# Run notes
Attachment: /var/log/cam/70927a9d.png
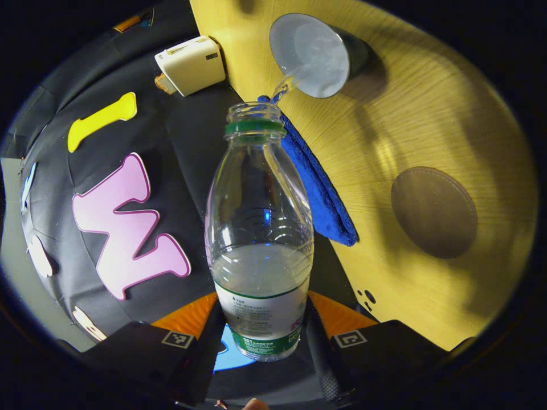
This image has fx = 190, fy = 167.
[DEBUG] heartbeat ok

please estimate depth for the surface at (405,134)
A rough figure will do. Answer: Roughly 113 mm from the viewpoint.
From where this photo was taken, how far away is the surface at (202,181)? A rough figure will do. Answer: Around 408 mm.
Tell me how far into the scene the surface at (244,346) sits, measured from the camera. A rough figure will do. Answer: About 101 mm from the camera.
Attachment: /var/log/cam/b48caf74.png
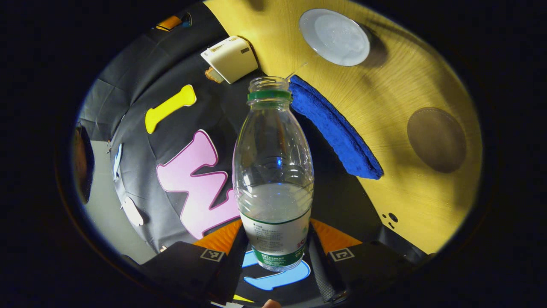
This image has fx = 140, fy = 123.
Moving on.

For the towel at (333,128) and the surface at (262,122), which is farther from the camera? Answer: The farther one is the towel at (333,128).
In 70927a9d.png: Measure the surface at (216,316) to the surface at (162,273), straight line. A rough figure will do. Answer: ~343 mm
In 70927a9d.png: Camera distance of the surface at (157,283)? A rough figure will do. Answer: I'd estimate 336 mm.
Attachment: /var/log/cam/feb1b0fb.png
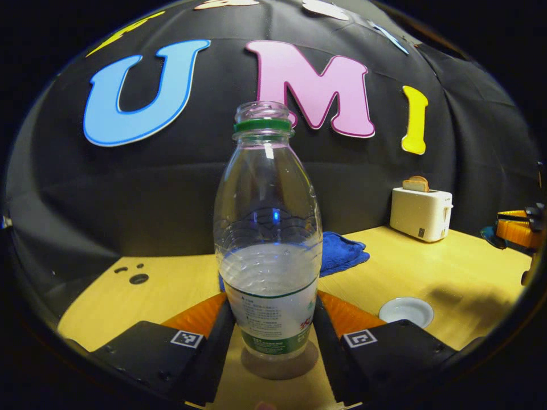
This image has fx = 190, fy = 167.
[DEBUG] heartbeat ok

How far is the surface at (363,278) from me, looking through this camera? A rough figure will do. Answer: Maybe 315 mm.
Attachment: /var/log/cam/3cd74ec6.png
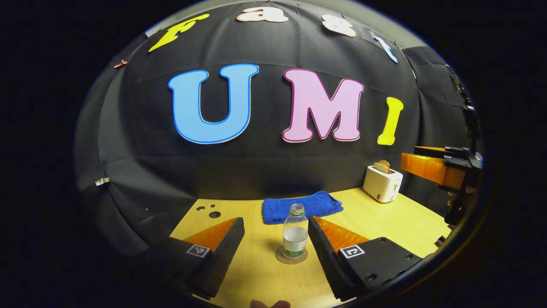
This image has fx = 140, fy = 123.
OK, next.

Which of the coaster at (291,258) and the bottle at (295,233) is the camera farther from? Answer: The coaster sits farther back.
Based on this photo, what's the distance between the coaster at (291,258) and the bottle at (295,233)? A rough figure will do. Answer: About 143 mm apart.
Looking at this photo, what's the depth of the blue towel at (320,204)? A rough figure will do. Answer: The depth is 563 mm.
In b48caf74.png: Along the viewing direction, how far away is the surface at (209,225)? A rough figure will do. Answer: The surface at (209,225) sits about 368 mm away.
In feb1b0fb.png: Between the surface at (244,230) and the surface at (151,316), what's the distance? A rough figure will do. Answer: ~299 mm
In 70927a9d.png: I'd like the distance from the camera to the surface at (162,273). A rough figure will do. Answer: Looks like 344 mm.
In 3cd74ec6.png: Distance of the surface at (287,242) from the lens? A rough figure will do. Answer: It's 255 mm away.
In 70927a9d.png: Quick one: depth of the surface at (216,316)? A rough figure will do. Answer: It's about 97 mm away.
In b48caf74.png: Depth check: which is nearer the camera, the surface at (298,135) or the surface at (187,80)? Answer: The nearer one is the surface at (298,135).
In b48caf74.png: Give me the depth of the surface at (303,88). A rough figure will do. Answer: 311 mm.
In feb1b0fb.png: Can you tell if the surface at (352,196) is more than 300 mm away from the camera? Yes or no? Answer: yes
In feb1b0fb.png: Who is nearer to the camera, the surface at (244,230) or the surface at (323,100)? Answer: The closer one is the surface at (244,230).
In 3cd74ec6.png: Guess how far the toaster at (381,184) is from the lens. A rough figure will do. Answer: Close to 537 mm.
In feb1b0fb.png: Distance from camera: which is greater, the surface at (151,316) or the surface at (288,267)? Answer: The surface at (151,316) is the farther one.
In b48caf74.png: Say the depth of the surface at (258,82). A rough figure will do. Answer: 88 mm or so.
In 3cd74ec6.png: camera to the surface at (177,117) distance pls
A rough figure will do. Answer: The depth is 388 mm.
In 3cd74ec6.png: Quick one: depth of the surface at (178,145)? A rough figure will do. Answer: Approximately 438 mm.
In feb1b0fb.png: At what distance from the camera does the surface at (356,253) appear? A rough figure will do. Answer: About 387 mm.
